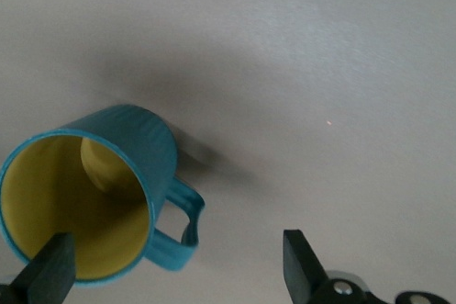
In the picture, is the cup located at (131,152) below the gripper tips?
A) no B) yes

A

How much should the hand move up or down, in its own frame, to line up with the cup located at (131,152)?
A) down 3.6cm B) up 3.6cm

B

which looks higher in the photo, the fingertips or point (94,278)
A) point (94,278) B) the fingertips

B

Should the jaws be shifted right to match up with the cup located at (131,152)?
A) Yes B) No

B

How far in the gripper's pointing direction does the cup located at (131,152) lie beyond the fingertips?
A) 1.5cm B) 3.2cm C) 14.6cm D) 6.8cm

A

